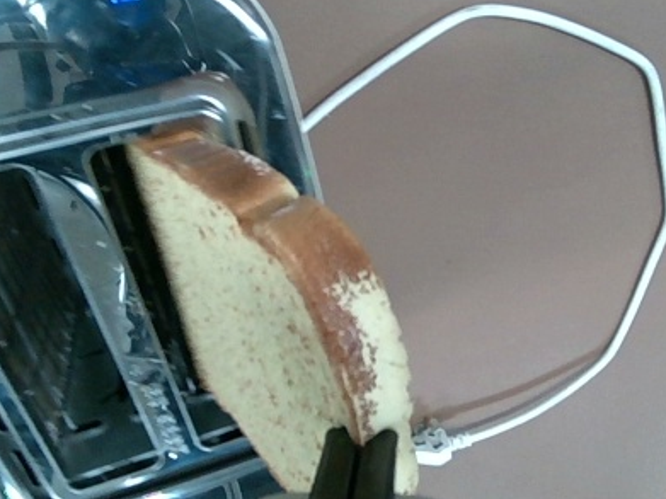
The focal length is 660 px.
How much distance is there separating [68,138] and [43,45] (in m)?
0.028

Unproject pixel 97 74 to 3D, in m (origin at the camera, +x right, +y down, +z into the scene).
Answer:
(-0.069, -0.052, 0.202)

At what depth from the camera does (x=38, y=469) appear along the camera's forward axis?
0.272 meters

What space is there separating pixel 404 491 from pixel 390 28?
31.0 centimetres

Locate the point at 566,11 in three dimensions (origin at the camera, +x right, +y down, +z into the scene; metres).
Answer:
(0.155, -0.159, 0.418)

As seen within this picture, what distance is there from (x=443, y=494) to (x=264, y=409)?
0.493 m

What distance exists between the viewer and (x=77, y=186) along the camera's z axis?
0.716 ft

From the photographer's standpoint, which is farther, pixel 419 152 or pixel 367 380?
pixel 419 152

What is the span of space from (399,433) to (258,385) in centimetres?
5.4

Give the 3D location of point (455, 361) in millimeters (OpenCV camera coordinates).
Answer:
(104, 94, 550)

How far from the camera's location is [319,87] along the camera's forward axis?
40.7 centimetres

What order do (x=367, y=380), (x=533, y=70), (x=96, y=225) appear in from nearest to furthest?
(x=367, y=380), (x=96, y=225), (x=533, y=70)

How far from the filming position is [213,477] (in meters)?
0.292

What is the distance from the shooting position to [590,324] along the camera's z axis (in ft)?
1.873

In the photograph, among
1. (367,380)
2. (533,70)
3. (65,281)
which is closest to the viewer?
(367,380)

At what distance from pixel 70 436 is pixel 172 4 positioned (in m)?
0.181

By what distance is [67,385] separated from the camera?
0.283 m

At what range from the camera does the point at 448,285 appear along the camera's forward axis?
1.668ft

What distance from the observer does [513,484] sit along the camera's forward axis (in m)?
0.657

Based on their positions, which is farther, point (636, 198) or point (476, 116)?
point (636, 198)

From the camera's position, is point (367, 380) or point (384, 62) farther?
point (384, 62)

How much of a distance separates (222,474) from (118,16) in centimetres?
19.0

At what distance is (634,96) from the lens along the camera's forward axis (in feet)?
1.520
